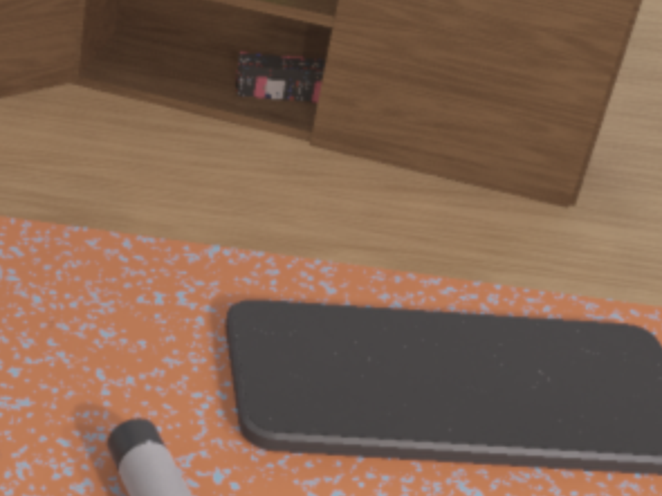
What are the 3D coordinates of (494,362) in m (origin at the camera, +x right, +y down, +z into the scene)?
(0.056, 0.040, 0.533)

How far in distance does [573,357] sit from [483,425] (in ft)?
0.187

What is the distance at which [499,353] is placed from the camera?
538 mm

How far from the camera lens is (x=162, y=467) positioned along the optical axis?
0.441 metres

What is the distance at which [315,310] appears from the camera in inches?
21.22

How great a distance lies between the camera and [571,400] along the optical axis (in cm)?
52.2

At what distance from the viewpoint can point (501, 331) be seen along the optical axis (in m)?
0.549

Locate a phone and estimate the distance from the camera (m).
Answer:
[461,389], 0.516 m

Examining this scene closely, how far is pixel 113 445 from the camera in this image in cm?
45.4

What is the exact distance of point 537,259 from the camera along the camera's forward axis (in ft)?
6.080

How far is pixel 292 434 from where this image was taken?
48.0 centimetres

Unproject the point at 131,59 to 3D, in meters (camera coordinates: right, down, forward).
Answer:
(-0.279, -0.266, 2.087)
